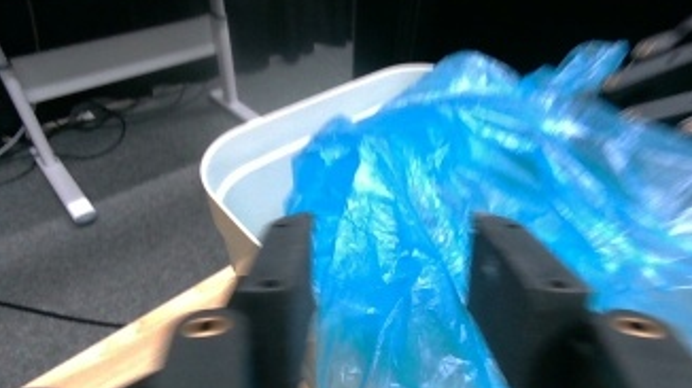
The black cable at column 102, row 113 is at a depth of 188 cm.
